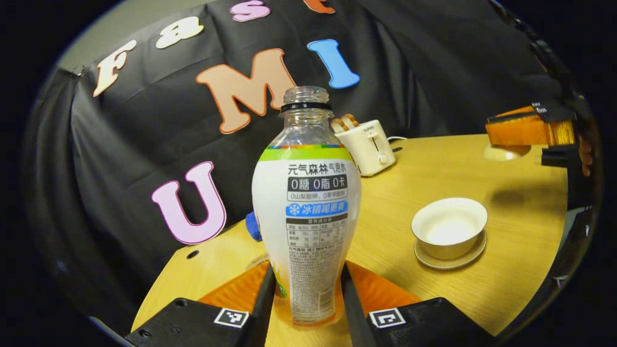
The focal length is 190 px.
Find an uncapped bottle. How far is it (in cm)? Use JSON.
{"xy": [305, 213], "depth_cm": 8.0}
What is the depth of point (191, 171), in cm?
61.4
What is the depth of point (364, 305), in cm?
7.5
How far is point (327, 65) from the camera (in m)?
0.75
